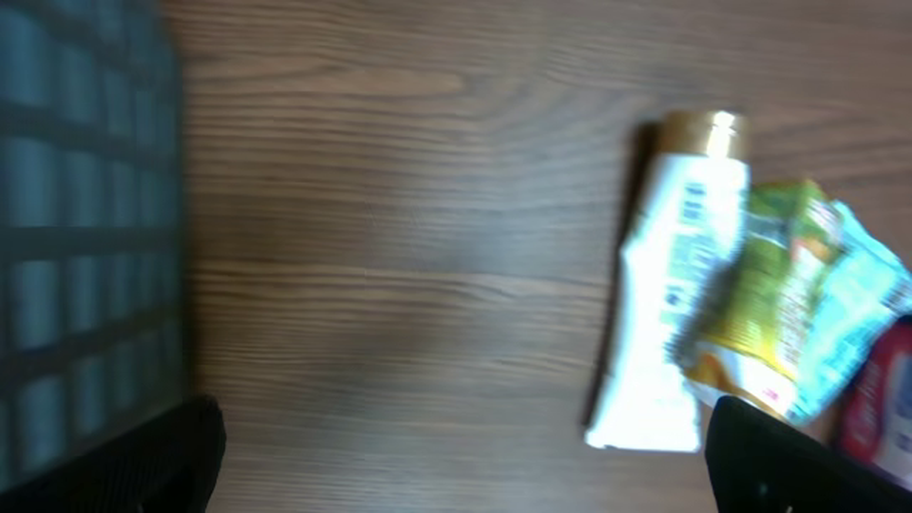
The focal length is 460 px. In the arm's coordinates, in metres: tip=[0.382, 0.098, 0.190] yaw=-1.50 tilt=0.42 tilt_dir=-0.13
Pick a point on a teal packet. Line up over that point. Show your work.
Teal packet: at (865, 291)
Spot straight below the gripper: (427, 298)
Gap right in the picture ≈ 0.267 m
Gap up in the picture ≈ 0.007 m
Picture right, in the arm's axes = (cos(yaw), sin(yaw)) = (cos(-1.50), sin(-1.50)) = (0.071, -0.997)
Picture up, in the arm's axes = (-sin(yaw), cos(yaw)) = (0.997, 0.071)
Move = gap right × picture right + gap up × picture up = 0.267 × (0.071, -0.997) + 0.007 × (0.997, 0.071) = (0.026, -0.266) m
New position = tip + move = (0.382, 0.098) + (0.026, -0.266) = (0.408, -0.168) m
Distance to move = √(0.026² + (-0.266)²) = 0.267 m
Already lined up (within 0.02 m)? 0.267 ≥ 0.02, so no
